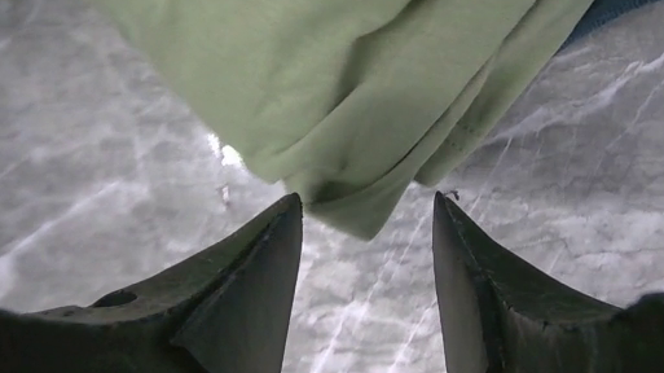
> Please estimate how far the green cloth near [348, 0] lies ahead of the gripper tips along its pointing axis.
Approximately 27 millimetres.
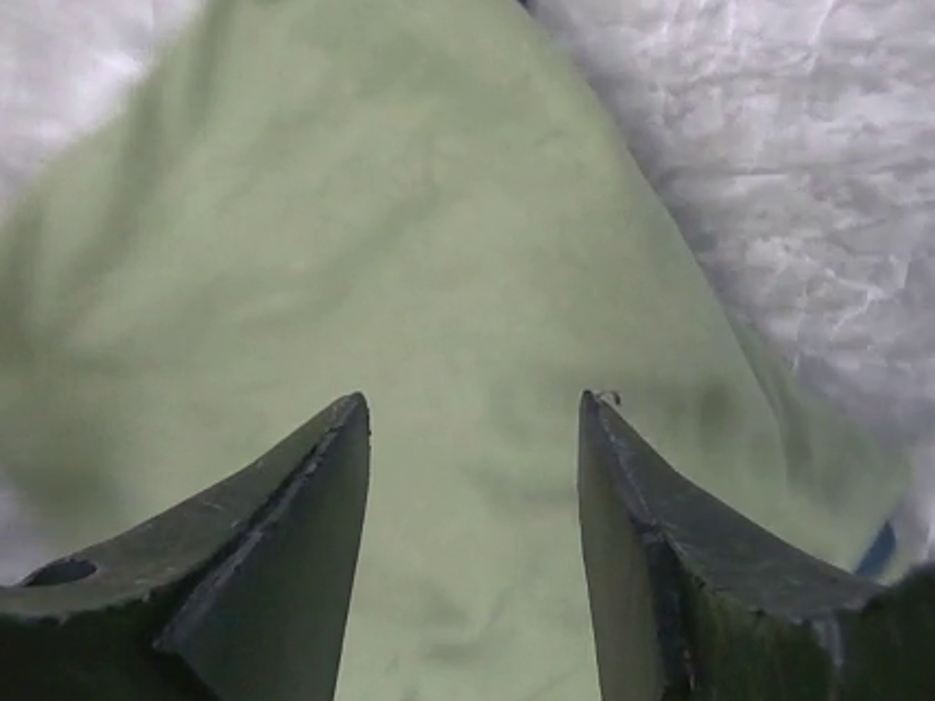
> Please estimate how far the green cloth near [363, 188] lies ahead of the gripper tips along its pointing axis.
Approximately 94 millimetres.
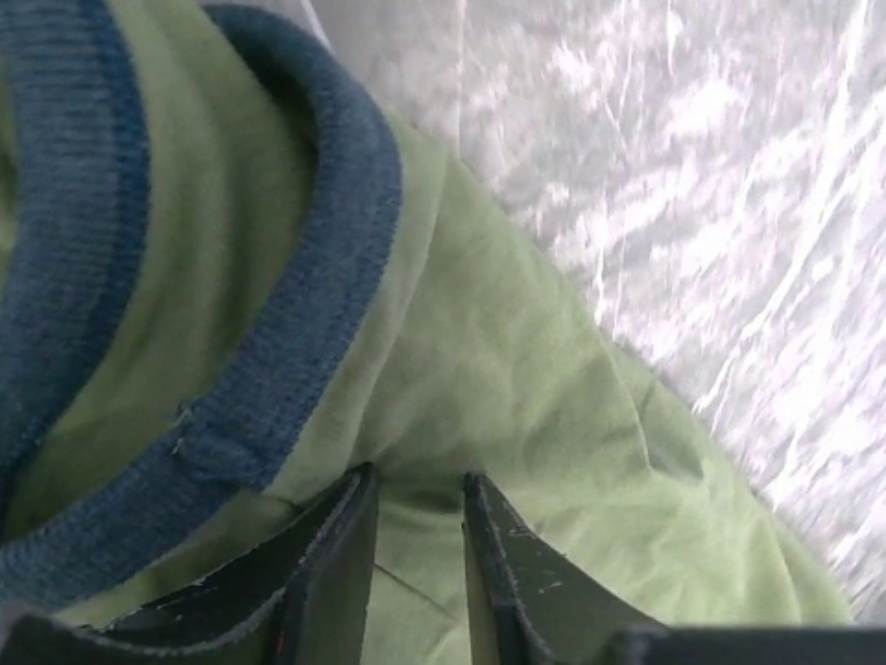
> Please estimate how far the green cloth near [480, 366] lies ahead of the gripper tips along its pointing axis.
Approximately 22 millimetres.
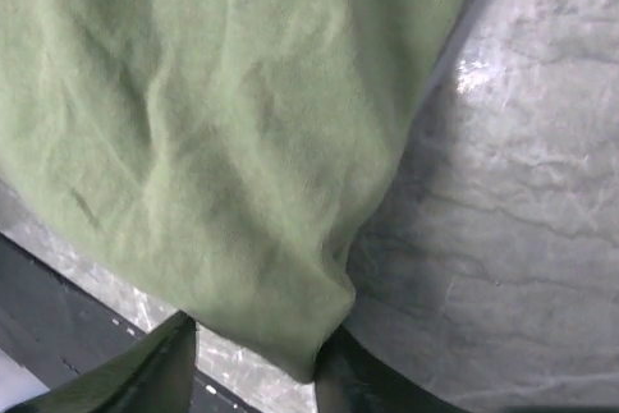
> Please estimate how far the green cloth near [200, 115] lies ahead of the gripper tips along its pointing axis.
Approximately 13 millimetres.
